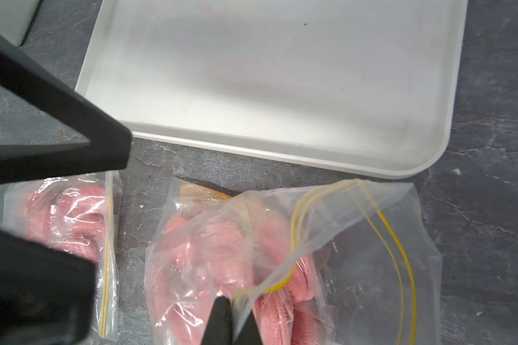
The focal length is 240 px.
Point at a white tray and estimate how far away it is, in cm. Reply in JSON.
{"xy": [262, 147], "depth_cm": 22.8}
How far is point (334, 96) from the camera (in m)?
0.211
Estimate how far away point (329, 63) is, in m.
0.218
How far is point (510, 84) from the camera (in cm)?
16.9
